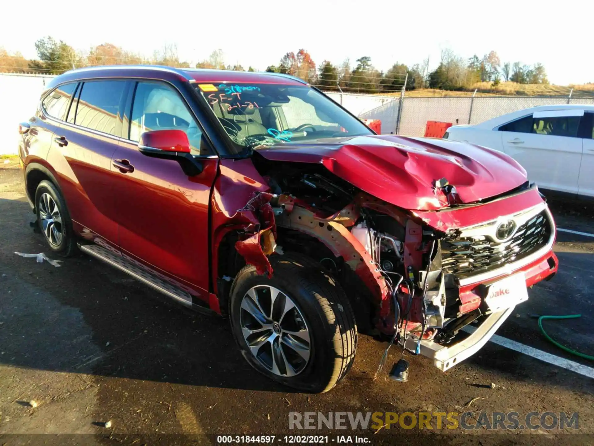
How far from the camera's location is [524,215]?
106 inches

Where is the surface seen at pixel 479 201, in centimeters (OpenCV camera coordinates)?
(114, -13, 259)

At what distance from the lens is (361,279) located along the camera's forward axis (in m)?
2.34

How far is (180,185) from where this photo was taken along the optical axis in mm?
2902

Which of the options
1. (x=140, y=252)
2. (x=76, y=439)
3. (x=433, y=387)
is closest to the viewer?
(x=76, y=439)

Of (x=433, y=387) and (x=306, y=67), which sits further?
(x=306, y=67)

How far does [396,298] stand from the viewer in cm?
228

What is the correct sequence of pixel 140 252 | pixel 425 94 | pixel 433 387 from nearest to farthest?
1. pixel 433 387
2. pixel 140 252
3. pixel 425 94

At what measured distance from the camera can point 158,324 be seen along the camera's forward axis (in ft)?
11.5

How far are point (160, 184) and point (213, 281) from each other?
81 centimetres

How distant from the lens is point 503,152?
743 centimetres

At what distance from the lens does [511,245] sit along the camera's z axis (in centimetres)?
266

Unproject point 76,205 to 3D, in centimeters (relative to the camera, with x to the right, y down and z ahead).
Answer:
(-218, -17, 412)

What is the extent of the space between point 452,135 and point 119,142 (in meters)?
6.44

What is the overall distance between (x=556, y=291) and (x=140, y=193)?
13.1ft

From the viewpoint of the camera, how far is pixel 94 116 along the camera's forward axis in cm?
387

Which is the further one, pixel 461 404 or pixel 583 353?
pixel 583 353

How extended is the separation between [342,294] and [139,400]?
4.81 feet

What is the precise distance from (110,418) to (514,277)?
8.62 feet

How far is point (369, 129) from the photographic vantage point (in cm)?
397

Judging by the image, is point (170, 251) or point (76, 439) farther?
point (170, 251)

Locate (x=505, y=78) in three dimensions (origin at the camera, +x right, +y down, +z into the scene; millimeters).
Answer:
(24091, -16686, 48062)

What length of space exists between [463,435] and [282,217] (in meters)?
1.65
